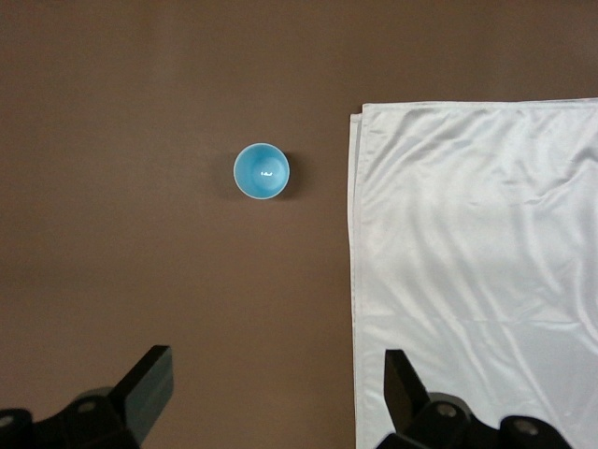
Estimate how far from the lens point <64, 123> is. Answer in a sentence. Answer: It's 0.583 m away.
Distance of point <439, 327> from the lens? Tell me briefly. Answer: Roughly 0.592 m.
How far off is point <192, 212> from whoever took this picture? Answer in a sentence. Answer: Point <192, 212> sits about 0.591 m away.
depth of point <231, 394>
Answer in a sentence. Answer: It's about 0.618 m away.
